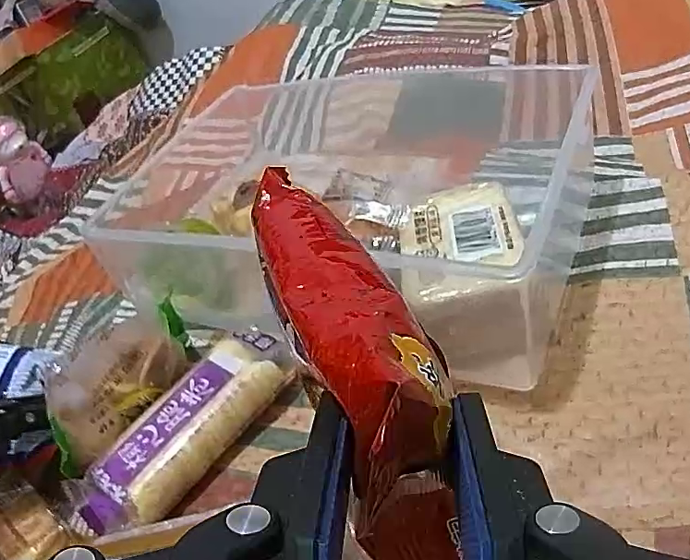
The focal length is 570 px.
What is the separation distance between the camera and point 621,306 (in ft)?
0.764

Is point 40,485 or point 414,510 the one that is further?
point 40,485

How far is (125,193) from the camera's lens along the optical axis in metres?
0.322

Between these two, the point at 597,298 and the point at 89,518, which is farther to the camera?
the point at 597,298

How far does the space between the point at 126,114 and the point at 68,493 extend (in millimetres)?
1083

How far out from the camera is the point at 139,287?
1.056 feet

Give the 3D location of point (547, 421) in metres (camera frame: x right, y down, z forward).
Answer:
(0.077, 0.055, 0.206)

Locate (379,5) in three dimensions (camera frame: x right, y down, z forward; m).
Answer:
(0.044, -0.403, 0.772)

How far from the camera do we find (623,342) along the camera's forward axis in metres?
0.219

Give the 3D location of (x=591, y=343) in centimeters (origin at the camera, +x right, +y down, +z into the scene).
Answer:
(10.4, 2.7, 22.5)

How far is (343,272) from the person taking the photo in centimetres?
12.5

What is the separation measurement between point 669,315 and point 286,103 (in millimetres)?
274

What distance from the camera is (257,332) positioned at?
10.55 inches

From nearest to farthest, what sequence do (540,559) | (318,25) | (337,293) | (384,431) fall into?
(540,559) → (384,431) → (337,293) → (318,25)

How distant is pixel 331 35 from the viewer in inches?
28.96

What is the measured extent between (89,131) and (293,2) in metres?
0.675

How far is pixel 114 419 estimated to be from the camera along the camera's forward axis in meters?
0.238

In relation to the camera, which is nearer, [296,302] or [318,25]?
[296,302]

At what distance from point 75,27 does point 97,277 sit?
1.488 meters

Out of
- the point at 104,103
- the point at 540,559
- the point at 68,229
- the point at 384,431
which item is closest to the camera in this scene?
the point at 540,559

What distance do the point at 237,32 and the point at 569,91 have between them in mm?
1642

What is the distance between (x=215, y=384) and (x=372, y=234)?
0.316ft

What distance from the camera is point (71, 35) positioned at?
1.480 meters
